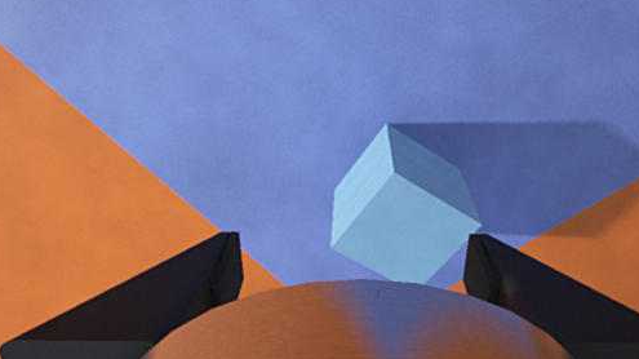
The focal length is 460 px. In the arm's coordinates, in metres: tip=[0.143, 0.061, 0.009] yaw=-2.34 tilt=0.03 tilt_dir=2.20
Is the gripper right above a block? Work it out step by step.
Block: pixel (402, 209)
Going straight down, the gripper lands at: (353, 140)
Offset right in the picture ≈ 0.017 m
Offset up in the picture ≈ -0.007 m
Picture right, in the arm's axes = (cos(yaw), sin(yaw)) = (cos(-2.34), sin(-2.34)) = (-0.696, -0.718)
Picture up, in the arm's axes = (-sin(yaw), cos(yaw)) = (0.718, -0.696)
Move = offset right × picture right + offset up × picture up = 0.017 × (-0.696, -0.718) + (-0.007) × (0.718, -0.696) = (-0.017, -0.007) m
New position = tip + move = (0.143, 0.061) + (-0.017, -0.007) = (0.126, 0.054) m
Length of the move = √((-0.017)² + (-0.007)²) = 0.018 m
Lined up (within 0.02 m)? 0.018 < 0.02, so yes
